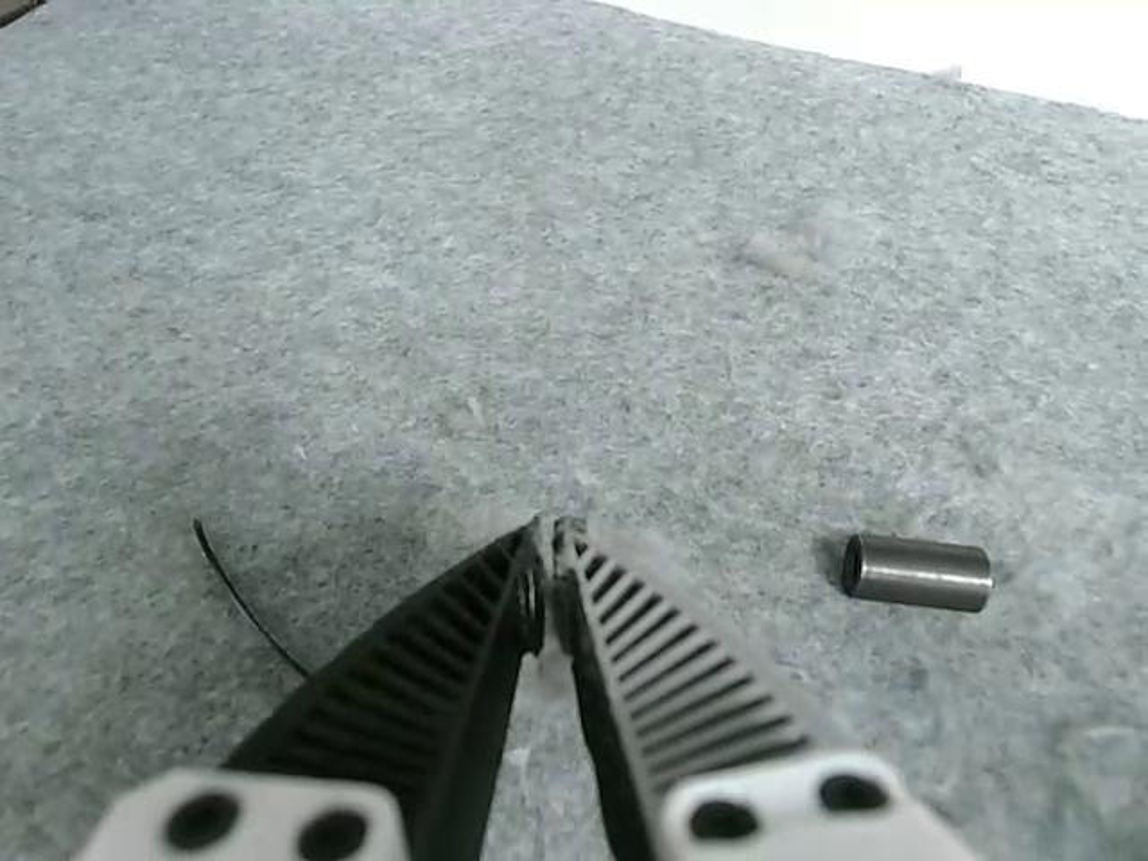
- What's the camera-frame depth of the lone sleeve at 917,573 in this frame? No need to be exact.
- 8 inches
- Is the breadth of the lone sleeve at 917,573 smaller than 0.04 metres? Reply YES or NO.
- YES
